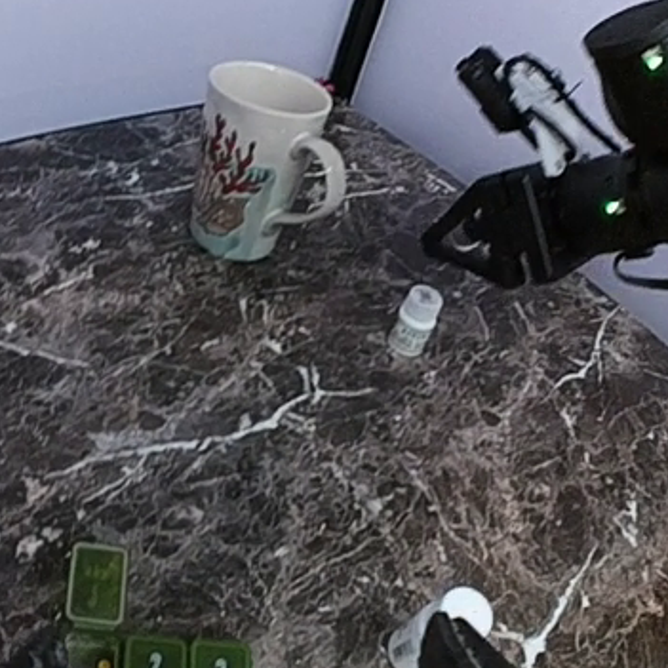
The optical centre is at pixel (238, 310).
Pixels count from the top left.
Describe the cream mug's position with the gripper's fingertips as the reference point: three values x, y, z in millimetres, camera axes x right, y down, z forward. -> (-4, -149, 376)
